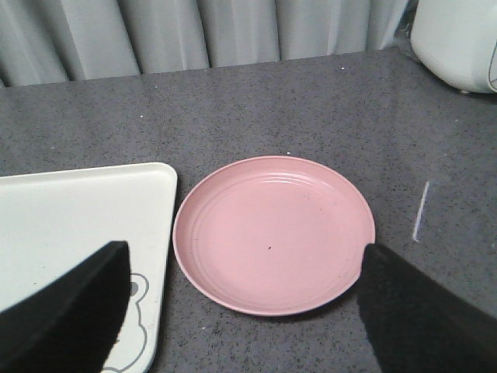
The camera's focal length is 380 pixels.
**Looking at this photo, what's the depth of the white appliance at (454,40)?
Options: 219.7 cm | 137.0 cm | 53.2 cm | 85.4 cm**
53.2 cm

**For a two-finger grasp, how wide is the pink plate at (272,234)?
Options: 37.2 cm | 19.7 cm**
19.7 cm

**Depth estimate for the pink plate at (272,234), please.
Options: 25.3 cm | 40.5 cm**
40.5 cm

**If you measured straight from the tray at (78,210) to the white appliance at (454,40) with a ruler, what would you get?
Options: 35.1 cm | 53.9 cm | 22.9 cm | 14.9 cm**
53.9 cm

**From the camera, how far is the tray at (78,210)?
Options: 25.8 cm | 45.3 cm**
45.3 cm

